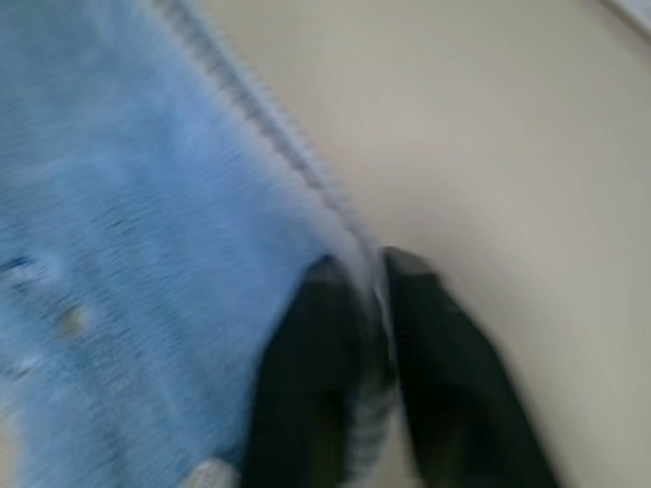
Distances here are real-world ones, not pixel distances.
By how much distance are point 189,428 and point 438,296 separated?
0.188 ft

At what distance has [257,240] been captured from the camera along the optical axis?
10.0 centimetres

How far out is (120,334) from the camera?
3.54 inches

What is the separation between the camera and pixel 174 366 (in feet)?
0.29

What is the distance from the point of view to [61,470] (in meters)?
0.08

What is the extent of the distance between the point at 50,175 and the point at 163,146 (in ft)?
0.10

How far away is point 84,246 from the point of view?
9.7cm

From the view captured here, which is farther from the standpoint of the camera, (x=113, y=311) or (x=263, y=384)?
(x=113, y=311)

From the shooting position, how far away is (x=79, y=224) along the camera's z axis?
3.90 inches

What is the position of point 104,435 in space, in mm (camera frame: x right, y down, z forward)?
(-44, 39, 80)

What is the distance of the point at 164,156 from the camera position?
0.11 metres

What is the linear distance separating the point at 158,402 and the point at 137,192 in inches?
2.10

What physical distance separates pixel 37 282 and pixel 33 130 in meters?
0.05

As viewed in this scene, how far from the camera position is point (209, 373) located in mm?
88

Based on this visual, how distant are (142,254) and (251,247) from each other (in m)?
0.03

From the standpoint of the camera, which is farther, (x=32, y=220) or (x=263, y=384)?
(x=32, y=220)

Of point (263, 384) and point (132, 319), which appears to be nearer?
point (263, 384)

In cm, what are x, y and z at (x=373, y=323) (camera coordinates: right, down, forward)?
(1.1, 1.6, 8.2)

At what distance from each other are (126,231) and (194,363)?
0.04 meters

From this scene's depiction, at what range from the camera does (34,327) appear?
8.6cm

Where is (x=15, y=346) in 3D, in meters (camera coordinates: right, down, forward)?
(-0.066, 0.022, 0.086)
